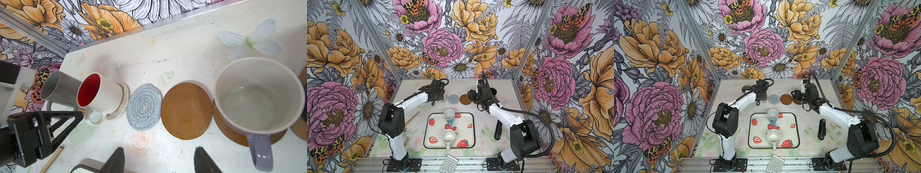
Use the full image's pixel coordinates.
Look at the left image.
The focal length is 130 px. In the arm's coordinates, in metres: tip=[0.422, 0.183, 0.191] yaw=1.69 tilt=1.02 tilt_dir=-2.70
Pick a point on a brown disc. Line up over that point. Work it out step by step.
Brown disc: pixel (186, 110)
Spot straight below the gripper: (203, 152)
Gap right in the picture: about -0.022 m
Gap up in the picture: about 0.071 m
Picture right, in the arm's axes = (cos(yaw), sin(yaw)) = (cos(1.69), sin(1.69)) = (-0.119, 0.993)
Picture up, in the arm's axes = (-sin(yaw), cos(yaw)) = (-0.993, -0.119)
Move = gap right * picture right + gap up * picture up = -0.022 * (-0.119, 0.993) + 0.071 * (-0.993, -0.119) = (-0.068, -0.030) m
Target = tip + move = (0.422, 0.183) + (-0.068, -0.030) = (0.354, 0.153) m
Length of the move = sqrt((-0.068)^2 + (-0.030)^2) = 0.074 m
Lined up to begin with (within 0.02 m)? 0.074 >= 0.02, so no
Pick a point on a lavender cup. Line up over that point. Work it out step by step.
Lavender cup: pixel (260, 95)
Spot straight below the gripper: (203, 152)
Gap right in the picture: about 0.106 m
Gap up in the picture: about 0.078 m
Picture right, in the arm's axes = (cos(yaw), sin(yaw)) = (cos(1.69), sin(1.69)) = (-0.119, 0.993)
Picture up, in the arm's axes = (-sin(yaw), cos(yaw)) = (-0.993, -0.119)
Move = gap right * picture right + gap up * picture up = 0.106 * (-0.119, 0.993) + 0.078 * (-0.993, -0.119) = (-0.090, 0.096) m
Target = tip + move = (0.422, 0.183) + (-0.090, 0.096) = (0.332, 0.279) m
Length of the move = sqrt((-0.090)^2 + 0.096^2) = 0.132 m
Lined up to begin with (within 0.02 m)? 0.132 >= 0.02, so no
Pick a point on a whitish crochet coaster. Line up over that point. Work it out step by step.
Whitish crochet coaster: pixel (123, 101)
Spot straight below the gripper: (203, 152)
Gap right in the picture: about -0.194 m
Gap up in the picture: about 0.118 m
Picture right, in the arm's axes = (cos(yaw), sin(yaw)) = (cos(1.69), sin(1.69)) = (-0.119, 0.993)
Picture up, in the arm's axes = (-sin(yaw), cos(yaw)) = (-0.993, -0.119)
Move = gap right * picture right + gap up * picture up = -0.194 * (-0.119, 0.993) + 0.118 * (-0.993, -0.119) = (-0.094, -0.207) m
Target = tip + move = (0.422, 0.183) + (-0.094, -0.207) = (0.328, -0.024) m
Length of the move = sqrt((-0.094)^2 + (-0.207)^2) = 0.227 m
Lined up to begin with (within 0.02 m)? 0.227 >= 0.02, so no
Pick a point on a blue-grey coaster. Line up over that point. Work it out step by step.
Blue-grey coaster: pixel (144, 106)
Spot straight below the gripper: (203, 152)
Gap right in the picture: about -0.129 m
Gap up in the picture: about 0.096 m
Picture right, in the arm's axes = (cos(yaw), sin(yaw)) = (cos(1.69), sin(1.69)) = (-0.119, 0.993)
Picture up, in the arm's axes = (-sin(yaw), cos(yaw)) = (-0.993, -0.119)
Move = gap right * picture right + gap up * picture up = -0.129 * (-0.119, 0.993) + 0.096 * (-0.993, -0.119) = (-0.080, -0.140) m
Target = tip + move = (0.422, 0.183) + (-0.080, -0.140) = (0.342, 0.043) m
Length of the move = sqrt((-0.080)^2 + (-0.140)^2) = 0.161 m
Lined up to begin with (within 0.02 m)? 0.161 >= 0.02, so no
